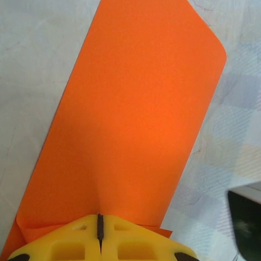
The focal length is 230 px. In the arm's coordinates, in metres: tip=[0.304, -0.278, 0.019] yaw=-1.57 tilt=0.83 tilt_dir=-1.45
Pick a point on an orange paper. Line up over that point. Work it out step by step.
Orange paper: pixel (137, 117)
Where the gripper would land: (95, 225)
Error right in the picture ≈ 0.022 m
Error up in the picture ≈ 0.042 m
Picture right, in the arm's axes = (cos(yaw), sin(yaw)) = (cos(-1.57), sin(-1.57)) = (0.001, -1.000)
Picture up, in the arm's axes = (-sin(yaw), cos(yaw)) = (1.000, 0.001)
Move = error right · picture right + error up · picture up = 0.022 · (0.001, -1.000) + 0.042 · (1.000, 0.001) = (0.042, -0.022) m
Goal = tip + move = (0.304, -0.278) + (0.042, -0.022) = (0.346, -0.300) m
Length of the move = √(0.042² + (-0.022)²) = 0.047 m
Lined up before the move (within 0.02 m)? 0.047 ≥ 0.02, so no
